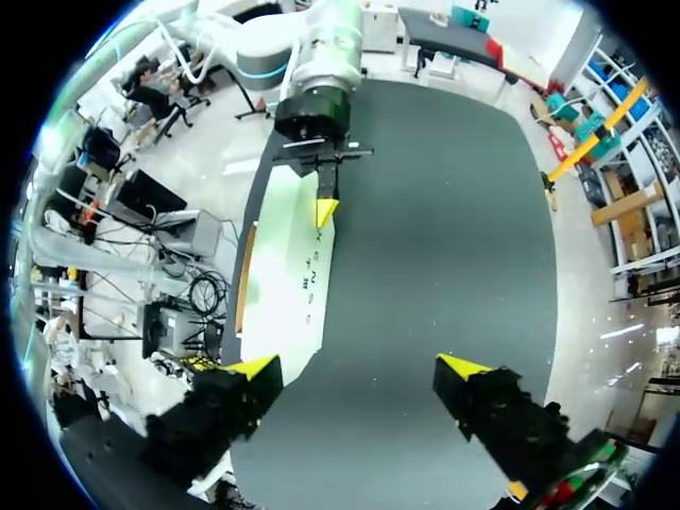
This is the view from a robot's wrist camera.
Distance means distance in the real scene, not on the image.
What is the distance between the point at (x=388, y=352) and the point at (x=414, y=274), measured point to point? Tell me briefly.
I'd say 13.8 cm.
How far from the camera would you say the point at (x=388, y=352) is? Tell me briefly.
Estimated at 34.9 cm.
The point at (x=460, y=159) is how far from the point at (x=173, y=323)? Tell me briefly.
~129.4 cm
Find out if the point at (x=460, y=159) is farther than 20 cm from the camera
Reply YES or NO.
YES
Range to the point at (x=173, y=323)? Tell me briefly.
The point at (x=173, y=323) sits about 80.5 cm away.
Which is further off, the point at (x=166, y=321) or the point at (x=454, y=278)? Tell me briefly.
That's the point at (x=166, y=321).
